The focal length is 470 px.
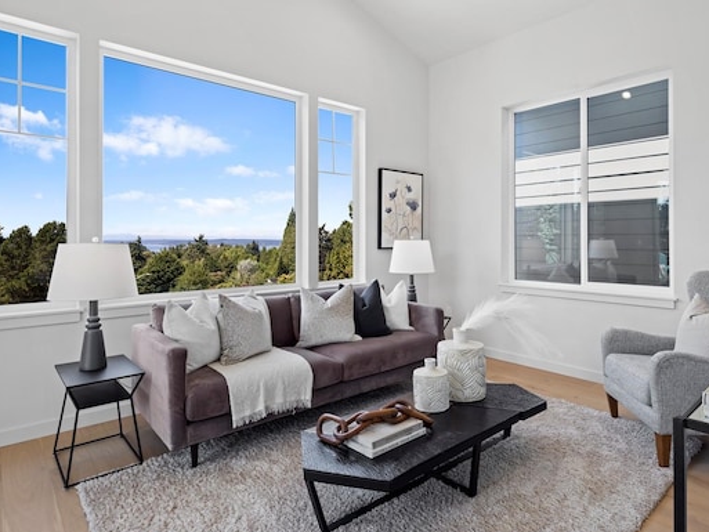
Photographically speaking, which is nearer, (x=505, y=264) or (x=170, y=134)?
(x=170, y=134)

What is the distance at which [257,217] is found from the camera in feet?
13.5

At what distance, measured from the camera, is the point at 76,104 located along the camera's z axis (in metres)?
3.19

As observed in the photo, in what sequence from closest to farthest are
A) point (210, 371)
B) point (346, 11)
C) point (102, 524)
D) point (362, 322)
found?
point (102, 524)
point (210, 371)
point (362, 322)
point (346, 11)

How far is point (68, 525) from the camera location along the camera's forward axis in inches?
81.2

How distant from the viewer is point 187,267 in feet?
12.4

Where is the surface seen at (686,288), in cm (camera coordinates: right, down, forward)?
(240, 16, 324)

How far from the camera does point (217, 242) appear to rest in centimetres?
392

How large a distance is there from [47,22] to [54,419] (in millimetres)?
2466

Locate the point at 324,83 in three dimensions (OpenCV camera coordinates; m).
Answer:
(-0.27, -1.67, 4.34)

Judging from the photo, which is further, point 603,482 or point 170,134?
point 170,134

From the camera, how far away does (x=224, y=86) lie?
3.94 metres

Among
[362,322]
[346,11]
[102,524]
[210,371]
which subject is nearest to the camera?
[102,524]

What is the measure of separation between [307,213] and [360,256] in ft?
2.46

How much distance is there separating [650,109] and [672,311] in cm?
158

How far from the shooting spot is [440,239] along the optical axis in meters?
5.09

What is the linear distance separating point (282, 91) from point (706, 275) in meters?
3.54

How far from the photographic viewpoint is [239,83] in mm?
3989

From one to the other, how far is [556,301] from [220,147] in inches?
125

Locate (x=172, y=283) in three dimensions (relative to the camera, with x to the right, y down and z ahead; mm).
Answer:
(-1391, 139, 3696)

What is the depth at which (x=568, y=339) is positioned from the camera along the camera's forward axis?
13.1ft

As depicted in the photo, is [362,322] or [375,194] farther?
[375,194]

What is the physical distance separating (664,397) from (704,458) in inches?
19.2
